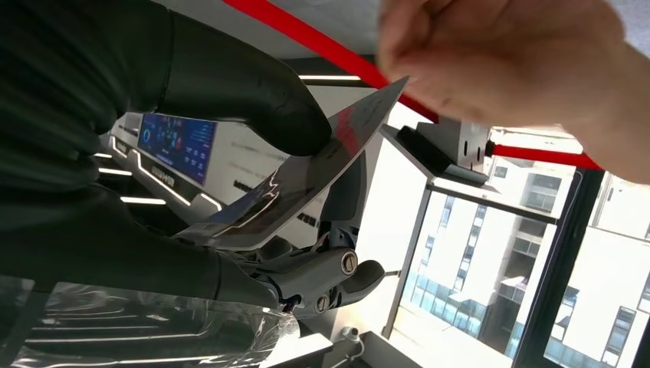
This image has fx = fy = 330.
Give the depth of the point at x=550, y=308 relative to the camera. 285.0 cm
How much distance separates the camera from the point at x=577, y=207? 283.0 cm
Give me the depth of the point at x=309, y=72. 392.8 cm
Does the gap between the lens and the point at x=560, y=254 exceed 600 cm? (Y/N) N
